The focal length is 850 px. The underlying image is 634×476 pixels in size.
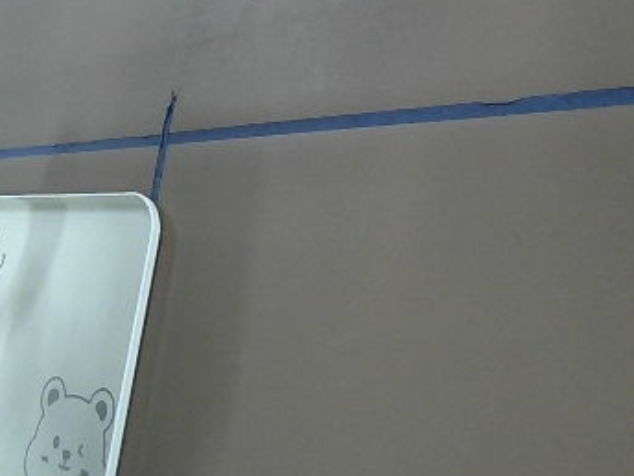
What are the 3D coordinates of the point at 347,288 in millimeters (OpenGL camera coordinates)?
(19, -32, -536)

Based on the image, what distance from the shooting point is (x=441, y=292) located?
1.618 ft

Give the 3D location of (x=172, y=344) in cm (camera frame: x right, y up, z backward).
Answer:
(-10.7, -7.8, -62.9)

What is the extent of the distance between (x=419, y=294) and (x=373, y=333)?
39mm

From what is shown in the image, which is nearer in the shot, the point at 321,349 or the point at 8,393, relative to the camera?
the point at 321,349

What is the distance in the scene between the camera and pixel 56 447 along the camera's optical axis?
0.689m

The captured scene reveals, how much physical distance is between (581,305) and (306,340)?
0.180 m

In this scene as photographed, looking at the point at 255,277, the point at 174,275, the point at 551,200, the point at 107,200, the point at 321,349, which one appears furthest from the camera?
the point at 107,200

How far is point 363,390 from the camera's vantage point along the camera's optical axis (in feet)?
1.683

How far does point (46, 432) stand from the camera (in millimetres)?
701

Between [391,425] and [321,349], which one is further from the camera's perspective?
[321,349]

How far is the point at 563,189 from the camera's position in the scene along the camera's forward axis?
45.9 centimetres

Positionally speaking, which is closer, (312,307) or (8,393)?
(312,307)

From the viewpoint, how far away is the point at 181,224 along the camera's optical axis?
0.651 meters

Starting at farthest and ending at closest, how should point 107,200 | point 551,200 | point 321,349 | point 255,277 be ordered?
point 107,200, point 255,277, point 321,349, point 551,200

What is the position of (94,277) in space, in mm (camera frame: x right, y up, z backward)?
(-184, -33, -701)

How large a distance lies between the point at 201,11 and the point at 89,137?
160 millimetres

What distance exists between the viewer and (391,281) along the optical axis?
51.6 centimetres

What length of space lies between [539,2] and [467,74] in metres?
0.057

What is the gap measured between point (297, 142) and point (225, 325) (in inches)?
5.41

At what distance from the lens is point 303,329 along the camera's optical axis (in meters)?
0.553

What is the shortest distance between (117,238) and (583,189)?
0.388 metres

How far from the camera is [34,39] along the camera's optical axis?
0.859 metres
